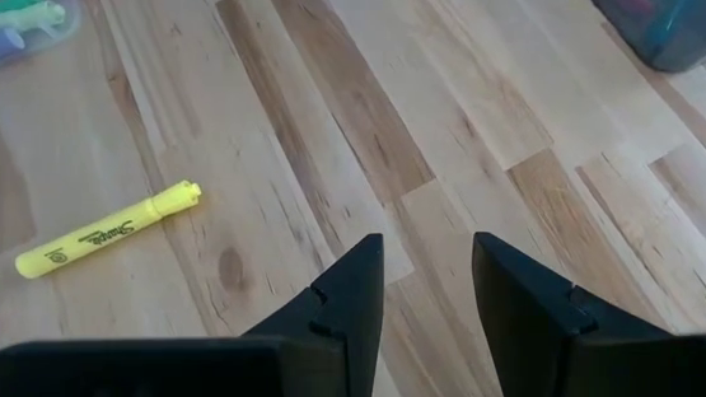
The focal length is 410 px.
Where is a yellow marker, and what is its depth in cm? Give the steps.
Location: (52, 255)
Endpoints: (18, 271), (198, 189)
Size in the image = √((198 − 18)² + (271 − 189)²) = 198 px
Physical size ≈ 12.4 cm
Distance = focal length × physical size ÷ size in the image = 410 × 12.4 ÷ 198 = 25.7 cm
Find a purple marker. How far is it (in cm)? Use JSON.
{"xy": [1, 43], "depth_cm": 33.5}
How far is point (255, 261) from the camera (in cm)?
27.7
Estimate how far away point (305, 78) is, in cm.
32.3
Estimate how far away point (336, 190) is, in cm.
29.1
